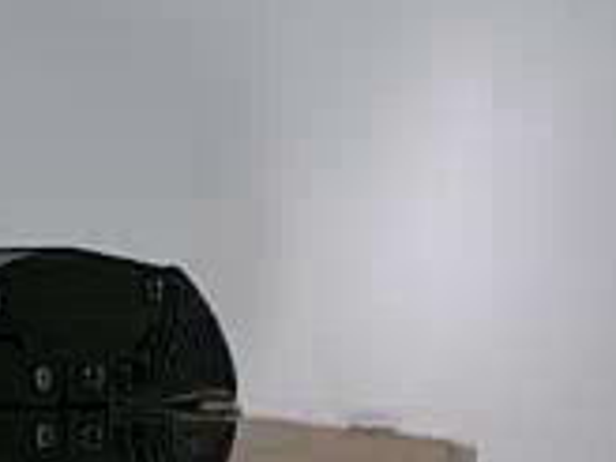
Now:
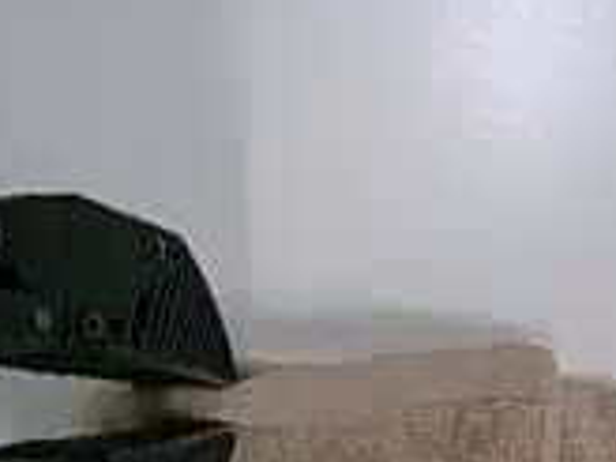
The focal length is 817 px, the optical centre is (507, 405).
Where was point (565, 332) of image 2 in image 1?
out of view
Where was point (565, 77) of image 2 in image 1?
[481, 293]
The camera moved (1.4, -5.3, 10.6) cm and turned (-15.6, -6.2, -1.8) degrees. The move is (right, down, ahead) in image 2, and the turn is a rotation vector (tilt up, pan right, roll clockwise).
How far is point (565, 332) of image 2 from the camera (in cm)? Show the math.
Match in image 1: out of view, so can't triangulate
Depth ≈ 28.1 cm
